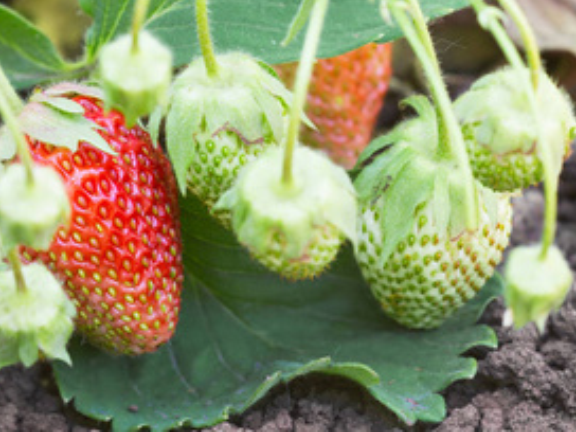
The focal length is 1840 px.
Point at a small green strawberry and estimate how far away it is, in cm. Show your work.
Location: (424, 225)
Edges: (409, 100), (439, 325)
Apparent size = √((439 - 409)² + (325 - 100)²) = 227 px
Actual size ≈ 3.0 cm
Distance from the camera = focal length · actual size / apparent size = 1840 · 3.0 / 227 = 24.3 cm
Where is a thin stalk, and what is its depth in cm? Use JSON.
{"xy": [430, 70], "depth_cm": 22.3}
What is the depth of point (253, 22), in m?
0.27
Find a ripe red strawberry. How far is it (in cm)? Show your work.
Location: (106, 219)
Edges: (60, 85), (151, 350)
Apparent size = √((151 - 60)² + (350 - 85)²) = 280 px
Actual size ≈ 3.7 cm
Distance from the camera = focal length · actual size / apparent size = 1840 · 3.7 / 280 = 24.3 cm
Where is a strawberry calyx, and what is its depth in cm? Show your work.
Location: (416, 183)
Edges: (392, 130), (447, 238)
Apparent size = √((447 - 392)² + (238 - 130)²) = 121 px
Actual size ≈ 1.6 cm
Distance from the camera = focal length · actual size / apparent size = 1840 · 1.6 / 121 = 24.3 cm
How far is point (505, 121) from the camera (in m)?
0.23
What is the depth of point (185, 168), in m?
0.24
